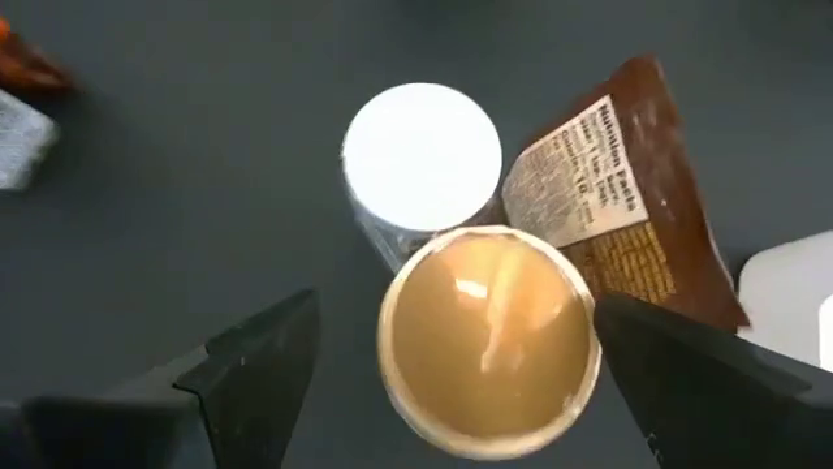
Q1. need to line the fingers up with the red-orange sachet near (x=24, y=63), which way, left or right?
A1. Left

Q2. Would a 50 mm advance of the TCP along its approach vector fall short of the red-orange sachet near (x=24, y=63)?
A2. Yep

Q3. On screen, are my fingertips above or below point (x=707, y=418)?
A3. Above

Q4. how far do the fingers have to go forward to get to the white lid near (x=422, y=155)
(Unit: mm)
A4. ~27 mm

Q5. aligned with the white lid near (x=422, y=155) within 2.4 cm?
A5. Nope

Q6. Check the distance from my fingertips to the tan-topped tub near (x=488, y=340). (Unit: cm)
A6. ~1.1 cm

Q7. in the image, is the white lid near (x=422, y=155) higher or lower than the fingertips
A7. Higher

